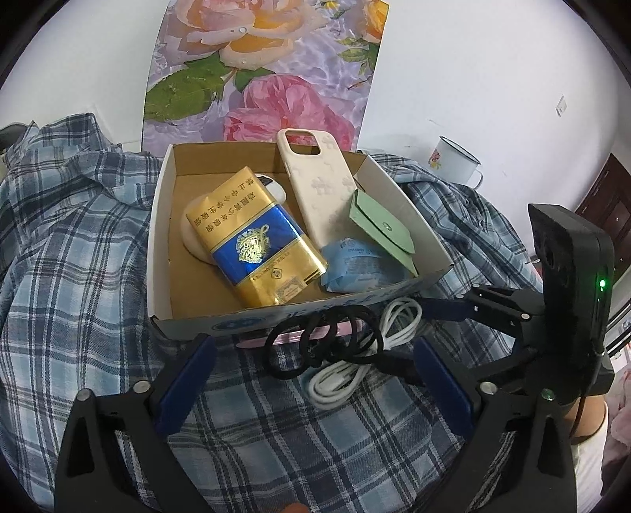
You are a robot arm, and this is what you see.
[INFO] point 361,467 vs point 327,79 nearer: Point 361,467
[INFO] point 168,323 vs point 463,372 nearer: Point 463,372
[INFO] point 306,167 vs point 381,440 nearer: Point 381,440
